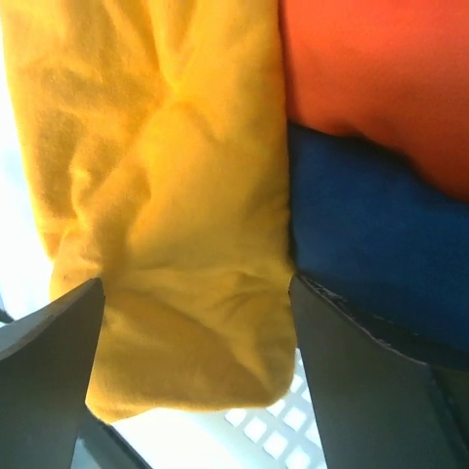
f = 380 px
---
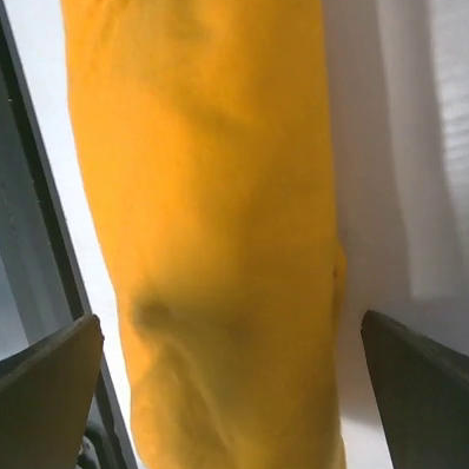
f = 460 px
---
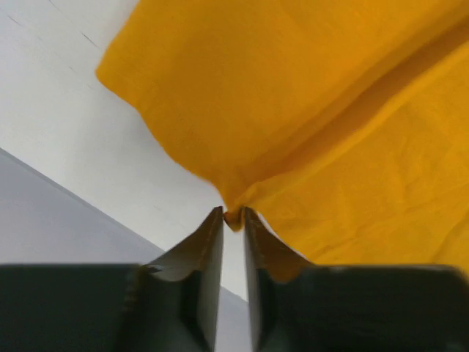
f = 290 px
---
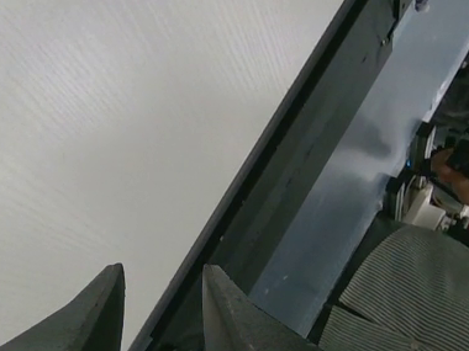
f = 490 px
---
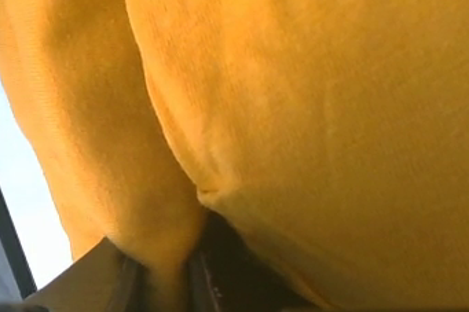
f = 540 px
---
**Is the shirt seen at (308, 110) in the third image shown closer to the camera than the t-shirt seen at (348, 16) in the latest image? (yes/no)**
No

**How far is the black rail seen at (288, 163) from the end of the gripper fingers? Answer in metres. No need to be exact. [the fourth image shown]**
About 0.34 m

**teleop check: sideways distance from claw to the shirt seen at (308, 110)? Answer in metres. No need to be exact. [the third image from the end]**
Right by 0.04 m

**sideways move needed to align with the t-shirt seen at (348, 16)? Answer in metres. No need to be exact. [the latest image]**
Right by 0.03 m

